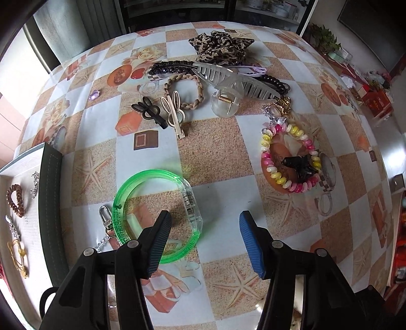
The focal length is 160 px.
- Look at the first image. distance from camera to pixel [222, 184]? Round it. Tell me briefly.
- Close to 0.14 m.
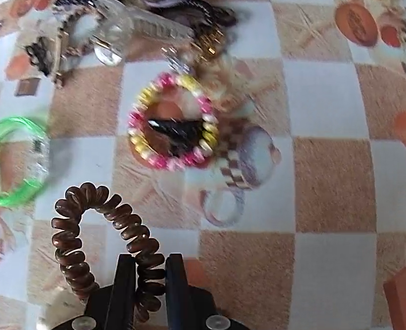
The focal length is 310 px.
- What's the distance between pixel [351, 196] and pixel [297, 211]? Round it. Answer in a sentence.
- I'd say 0.04 m.
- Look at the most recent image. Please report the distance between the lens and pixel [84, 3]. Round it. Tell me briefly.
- Close to 0.26 m.
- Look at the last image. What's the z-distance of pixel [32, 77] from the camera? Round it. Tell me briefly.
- Estimated at 0.25 m.
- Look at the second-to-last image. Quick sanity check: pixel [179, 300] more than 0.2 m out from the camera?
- no
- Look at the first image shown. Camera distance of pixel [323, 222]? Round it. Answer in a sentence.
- The camera is 0.13 m from pixel [323, 222].
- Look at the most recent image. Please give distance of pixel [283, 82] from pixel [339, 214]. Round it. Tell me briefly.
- Just about 0.10 m.
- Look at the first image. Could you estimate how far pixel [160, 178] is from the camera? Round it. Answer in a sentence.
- Pixel [160, 178] sits about 0.13 m away.
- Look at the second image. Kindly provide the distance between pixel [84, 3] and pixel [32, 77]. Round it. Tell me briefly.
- Around 0.09 m.
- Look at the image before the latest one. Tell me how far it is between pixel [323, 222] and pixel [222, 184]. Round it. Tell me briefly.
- Around 0.12 m, point to point.
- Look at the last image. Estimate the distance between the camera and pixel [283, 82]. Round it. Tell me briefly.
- About 0.23 m from the camera.
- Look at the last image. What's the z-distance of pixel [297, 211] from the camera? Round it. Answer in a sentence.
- It's about 0.20 m away.
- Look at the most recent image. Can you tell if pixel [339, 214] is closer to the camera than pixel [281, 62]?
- yes
